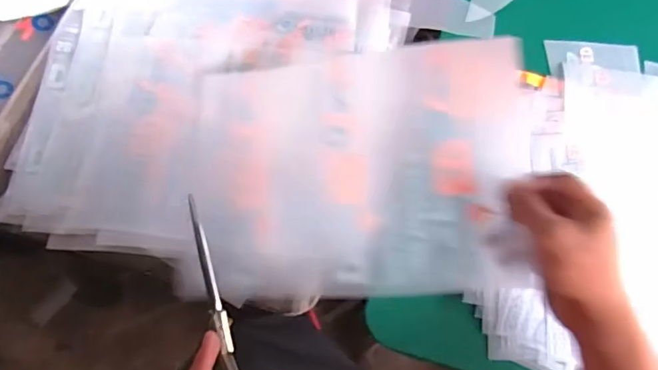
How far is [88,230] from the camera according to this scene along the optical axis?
0.509m

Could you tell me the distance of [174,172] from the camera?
0.518 metres

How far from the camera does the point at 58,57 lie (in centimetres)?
59.7

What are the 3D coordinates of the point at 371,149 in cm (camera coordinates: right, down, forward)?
(4.2, -3.4, 48.4)

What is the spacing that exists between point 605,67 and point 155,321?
1039 mm

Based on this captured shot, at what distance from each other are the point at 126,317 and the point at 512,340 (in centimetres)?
98.5

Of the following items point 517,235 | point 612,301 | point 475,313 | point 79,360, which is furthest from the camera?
point 79,360

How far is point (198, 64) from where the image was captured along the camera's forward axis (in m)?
0.581

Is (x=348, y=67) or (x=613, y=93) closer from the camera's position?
(x=348, y=67)

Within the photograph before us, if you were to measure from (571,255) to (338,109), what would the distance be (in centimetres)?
25.5

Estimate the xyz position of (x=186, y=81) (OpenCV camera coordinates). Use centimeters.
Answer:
(-16.2, -11.7, 57.1)

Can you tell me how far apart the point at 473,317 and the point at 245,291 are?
0.731 ft

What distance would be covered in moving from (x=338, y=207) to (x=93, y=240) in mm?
247

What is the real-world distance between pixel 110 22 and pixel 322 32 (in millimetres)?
256

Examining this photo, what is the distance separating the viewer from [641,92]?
0.567 metres

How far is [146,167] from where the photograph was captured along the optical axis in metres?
0.525

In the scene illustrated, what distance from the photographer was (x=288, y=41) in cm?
59.1

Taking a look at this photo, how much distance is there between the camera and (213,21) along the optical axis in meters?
0.605

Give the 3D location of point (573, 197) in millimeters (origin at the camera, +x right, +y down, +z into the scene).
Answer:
(196, 10, 392)

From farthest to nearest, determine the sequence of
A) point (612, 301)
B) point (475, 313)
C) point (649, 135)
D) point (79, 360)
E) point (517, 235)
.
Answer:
point (79, 360), point (649, 135), point (475, 313), point (517, 235), point (612, 301)

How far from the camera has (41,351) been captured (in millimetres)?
1269

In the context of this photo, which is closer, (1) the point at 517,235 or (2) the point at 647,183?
(1) the point at 517,235

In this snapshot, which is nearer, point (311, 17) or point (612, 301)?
point (612, 301)
